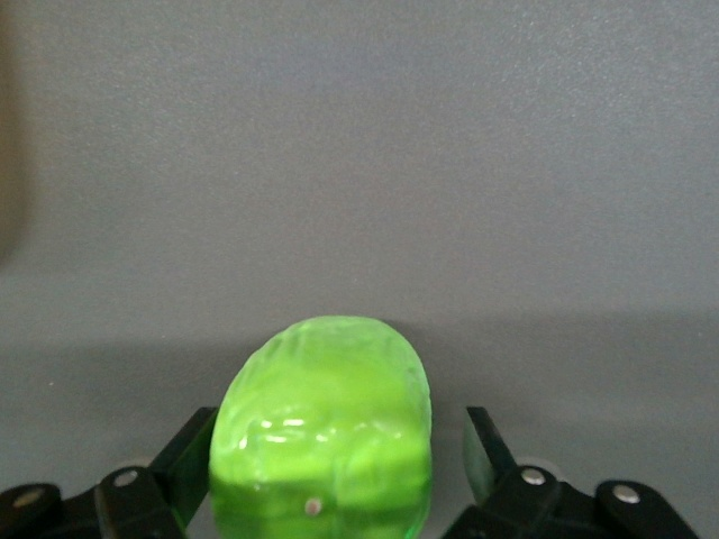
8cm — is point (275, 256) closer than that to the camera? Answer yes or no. no
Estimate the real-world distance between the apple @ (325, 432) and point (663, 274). 14.3cm
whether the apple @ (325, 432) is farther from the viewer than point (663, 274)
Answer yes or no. no
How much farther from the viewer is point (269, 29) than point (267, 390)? 4.2cm
